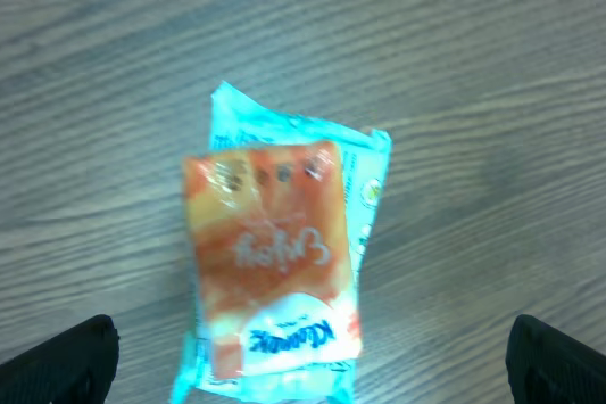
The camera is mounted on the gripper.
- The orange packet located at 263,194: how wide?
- It's about 4.9 cm across.
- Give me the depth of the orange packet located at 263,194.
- Close to 11.6 cm.
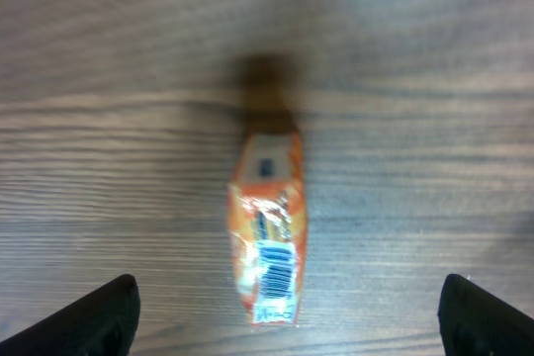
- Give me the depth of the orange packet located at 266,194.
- Close to 11.3 cm.
